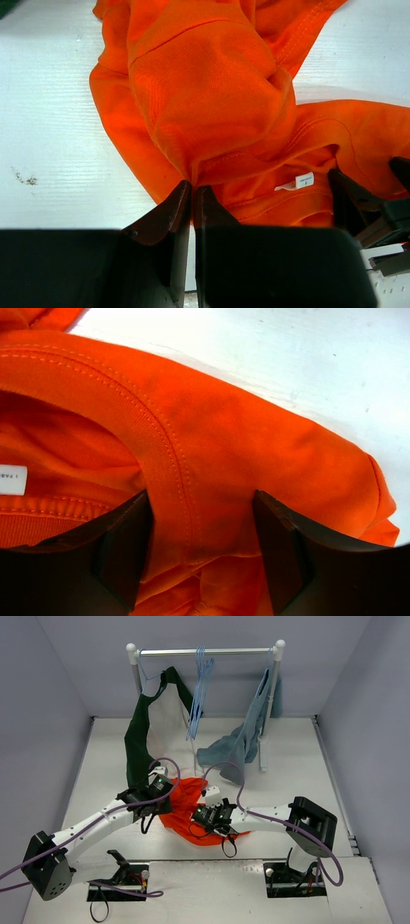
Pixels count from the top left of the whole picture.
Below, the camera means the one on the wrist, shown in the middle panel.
Question: What lateral correction lines the TCP up with the ribbed collar at <159, 443>, in cm?
Answer: 1.9 cm left

Question: Where along the depth axis is the ribbed collar at <159, 443>, counting from the camera, in cm?
Answer: 11.3 cm

